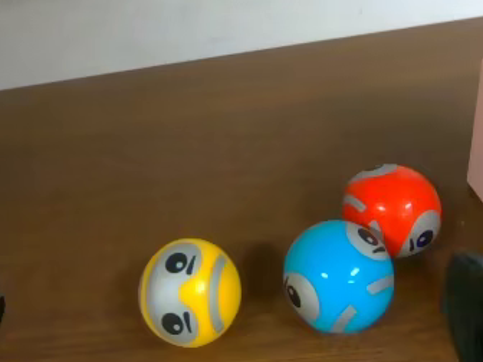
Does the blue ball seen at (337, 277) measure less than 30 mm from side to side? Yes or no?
No.

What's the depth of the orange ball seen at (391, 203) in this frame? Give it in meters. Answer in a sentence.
In camera coordinates, the orange ball seen at (391, 203) has a depth of 0.272 m.

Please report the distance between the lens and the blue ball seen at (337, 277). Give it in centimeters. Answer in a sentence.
The range from the camera to the blue ball seen at (337, 277) is 23.3 cm.

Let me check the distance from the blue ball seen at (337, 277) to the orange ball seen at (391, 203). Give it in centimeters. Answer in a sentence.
The distance of the blue ball seen at (337, 277) from the orange ball seen at (391, 203) is about 6.4 cm.

